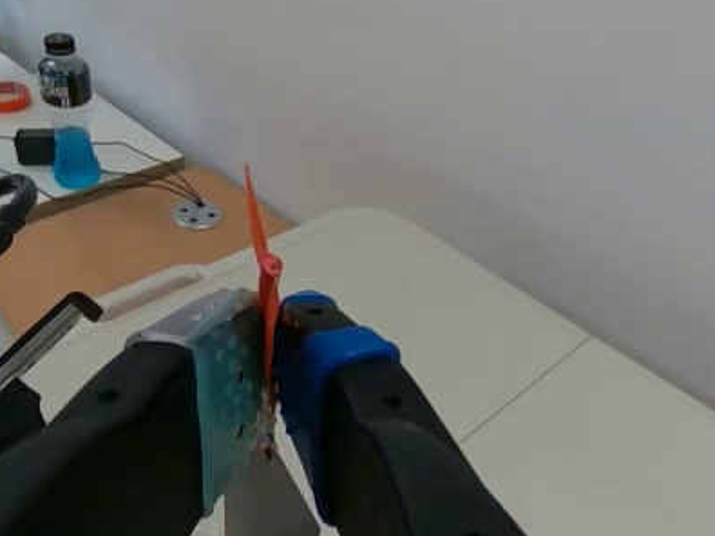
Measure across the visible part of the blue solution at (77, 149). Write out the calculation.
Physical span: about 9.4 cm
Edge pixels: (77, 127), (77, 189)
Span in the image = 189 - 127 = 62 px
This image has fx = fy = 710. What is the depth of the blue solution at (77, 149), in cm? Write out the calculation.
Distance from the camera = focal length * physical span / span in the image = 710 * 9.4 / 62 = 107.6 cm
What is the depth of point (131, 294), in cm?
60.3
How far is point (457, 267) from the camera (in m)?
0.675
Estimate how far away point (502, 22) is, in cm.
70.7
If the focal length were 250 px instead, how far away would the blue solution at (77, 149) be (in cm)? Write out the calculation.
Distance from the camera = focal length * physical span / span in the image = 250 * 9.4 / 62 = 37.9 cm
